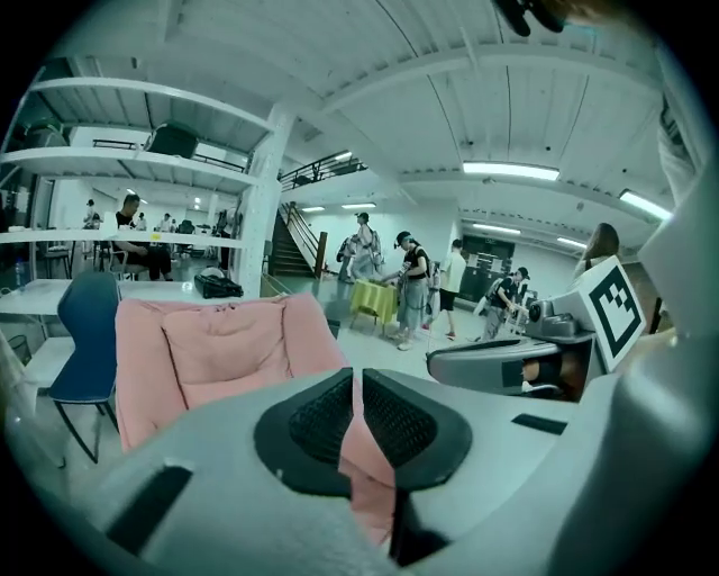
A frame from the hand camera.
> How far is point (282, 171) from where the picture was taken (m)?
Depth: 6.34 meters.
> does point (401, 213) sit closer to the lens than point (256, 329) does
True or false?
false
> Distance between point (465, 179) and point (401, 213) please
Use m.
Approximately 1.98 meters.
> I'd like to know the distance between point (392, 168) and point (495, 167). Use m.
Estimated: 1.84 meters.
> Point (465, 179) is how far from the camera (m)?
That's 2.25 meters.
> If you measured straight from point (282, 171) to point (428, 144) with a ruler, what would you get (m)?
Just about 6.94 meters.
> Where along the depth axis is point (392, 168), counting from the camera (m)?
Depth: 2.77 meters.
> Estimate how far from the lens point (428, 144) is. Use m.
It's about 1.93 meters away.
